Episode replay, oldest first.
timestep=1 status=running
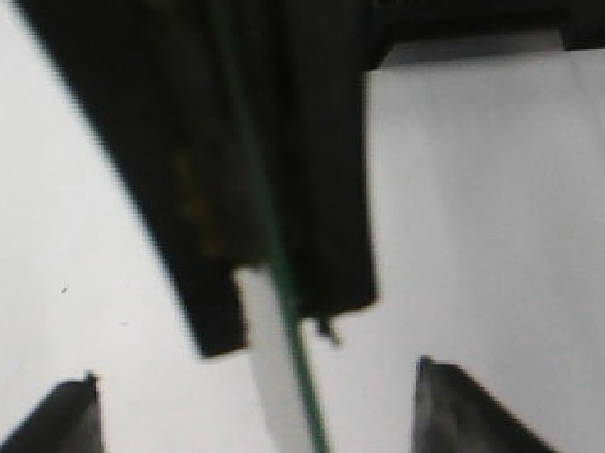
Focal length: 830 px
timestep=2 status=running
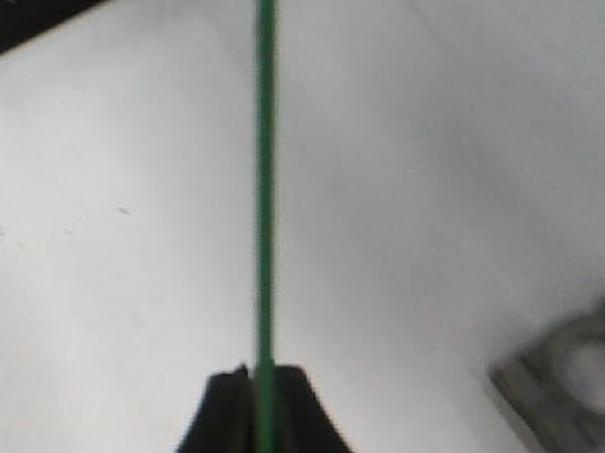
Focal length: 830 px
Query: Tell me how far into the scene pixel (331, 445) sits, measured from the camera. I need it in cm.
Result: Looks like 9.1 cm.
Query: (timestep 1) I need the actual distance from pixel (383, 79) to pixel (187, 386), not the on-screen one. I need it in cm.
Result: Straight line: 15.6 cm.
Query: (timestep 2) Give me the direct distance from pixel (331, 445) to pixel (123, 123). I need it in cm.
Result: Roughly 25.6 cm in a straight line.
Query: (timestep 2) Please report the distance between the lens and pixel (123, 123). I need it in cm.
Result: Estimated at 32.7 cm.
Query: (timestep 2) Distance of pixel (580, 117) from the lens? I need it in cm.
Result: Somewhere near 31.7 cm.
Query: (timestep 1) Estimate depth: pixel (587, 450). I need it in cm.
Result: Pixel (587, 450) sits about 30.8 cm away.
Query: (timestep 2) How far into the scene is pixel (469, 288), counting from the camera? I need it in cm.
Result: I'd say 29.1 cm.
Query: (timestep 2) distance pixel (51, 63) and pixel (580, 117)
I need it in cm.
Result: Approximately 21.2 cm.
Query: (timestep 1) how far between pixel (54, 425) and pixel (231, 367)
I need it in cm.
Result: About 20.4 cm.
